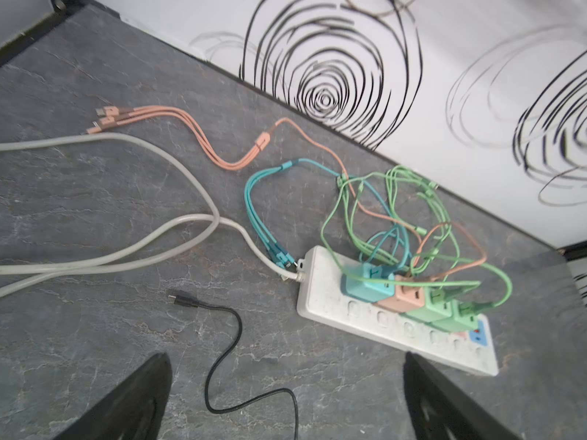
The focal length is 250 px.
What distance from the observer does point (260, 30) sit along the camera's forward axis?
0.403 meters

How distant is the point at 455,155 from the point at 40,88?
0.672m

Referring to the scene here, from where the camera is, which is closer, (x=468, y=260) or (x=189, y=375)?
(x=189, y=375)

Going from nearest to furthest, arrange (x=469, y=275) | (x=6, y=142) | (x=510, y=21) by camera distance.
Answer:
(x=6, y=142), (x=510, y=21), (x=469, y=275)

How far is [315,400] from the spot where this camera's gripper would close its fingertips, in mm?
210

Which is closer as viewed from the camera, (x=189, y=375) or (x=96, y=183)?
(x=189, y=375)

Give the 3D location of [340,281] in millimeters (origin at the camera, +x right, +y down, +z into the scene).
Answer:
(56, 70, 297)

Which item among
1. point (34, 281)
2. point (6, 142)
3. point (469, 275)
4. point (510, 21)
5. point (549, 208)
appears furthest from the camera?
point (549, 208)

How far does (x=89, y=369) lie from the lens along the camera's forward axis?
198 millimetres

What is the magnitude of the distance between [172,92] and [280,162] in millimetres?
181

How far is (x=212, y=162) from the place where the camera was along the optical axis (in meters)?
0.331

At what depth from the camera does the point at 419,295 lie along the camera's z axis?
0.913 feet

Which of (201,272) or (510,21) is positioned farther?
(510,21)

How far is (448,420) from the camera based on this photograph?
0.069 meters

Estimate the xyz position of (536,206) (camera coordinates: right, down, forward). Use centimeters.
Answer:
(56.4, -2.8, 58.6)

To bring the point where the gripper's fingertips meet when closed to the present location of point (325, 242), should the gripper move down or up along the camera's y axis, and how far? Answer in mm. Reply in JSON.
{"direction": "up", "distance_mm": 24}

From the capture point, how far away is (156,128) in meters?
0.318

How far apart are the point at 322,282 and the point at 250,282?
0.275 ft

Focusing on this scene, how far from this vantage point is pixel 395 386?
0.995 feet

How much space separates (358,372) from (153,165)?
0.337 m

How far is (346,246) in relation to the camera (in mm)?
365

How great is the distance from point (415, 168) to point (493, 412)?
0.416 meters

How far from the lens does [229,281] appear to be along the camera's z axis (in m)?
0.274

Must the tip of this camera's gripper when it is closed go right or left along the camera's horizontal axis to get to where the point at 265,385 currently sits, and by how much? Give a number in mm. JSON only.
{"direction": "left", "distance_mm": 26}

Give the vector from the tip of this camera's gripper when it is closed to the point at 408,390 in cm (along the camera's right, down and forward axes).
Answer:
(4.5, 0.6, -0.4)

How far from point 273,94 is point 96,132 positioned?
0.988ft

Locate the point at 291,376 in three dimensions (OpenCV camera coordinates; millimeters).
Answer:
(-2, 155, 259)
